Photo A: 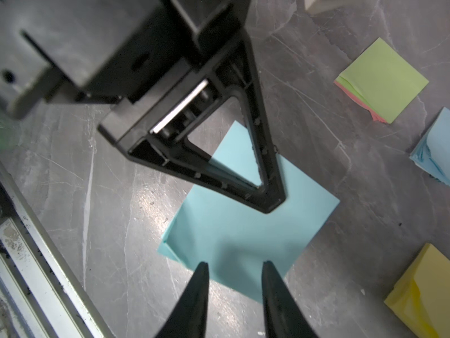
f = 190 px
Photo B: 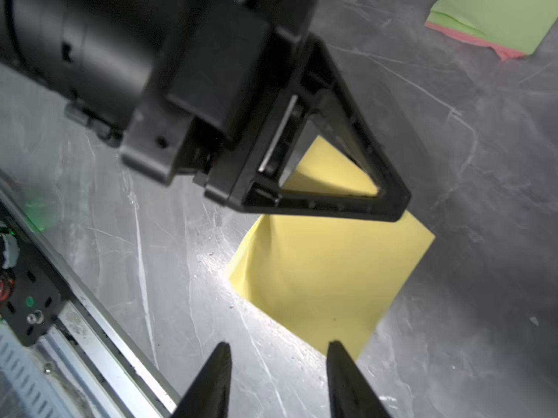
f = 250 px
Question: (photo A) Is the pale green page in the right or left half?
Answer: Right.

